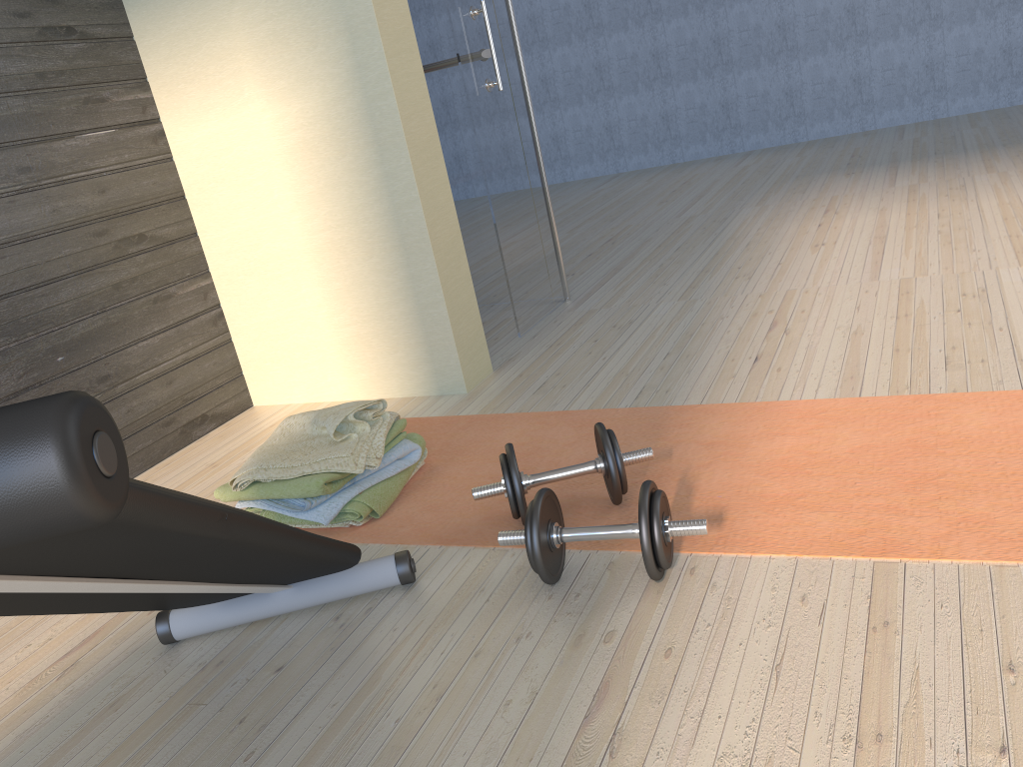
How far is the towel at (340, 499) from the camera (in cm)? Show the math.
Edge pixels: (246, 510), (417, 444)
Real size ~ 46.3 cm
Size in the image = sqrt((417 - 246)**2 + (510 - 444)**2) = 183 px
Focal length ~ 890 px
Distance from the camera = focal length * real size / size in the image = 890 * 46.3 / 183 = 225.2 cm
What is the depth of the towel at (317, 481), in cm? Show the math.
Edge pixels: (217, 499), (406, 425)
Real size ~ 50.3 cm
Size in the image = sqrt((406 - 217)**2 + (499 - 425)**2) = 203 px
Distance from the camera = focal length * real size / size in the image = 890 * 50.3 / 203 = 220.5 cm
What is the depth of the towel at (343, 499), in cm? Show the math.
Edge pixels: (240, 508), (421, 438)
Real size ~ 48.8 cm
Size in the image = sqrt((421 - 240)**2 + (508 - 438)**2) = 194 px
Distance from the camera = focal length * real size / size in the image = 890 * 48.8 / 194 = 223.9 cm
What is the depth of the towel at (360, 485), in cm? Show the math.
Edge pixels: (248, 510), (421, 444)
Real size ~ 46.0 cm
Size in the image = sqrt((421 - 248)**2 + (510 - 444)**2) = 185 px
Distance from the camera = focal length * real size / size in the image = 890 * 46.0 / 185 = 221.3 cm
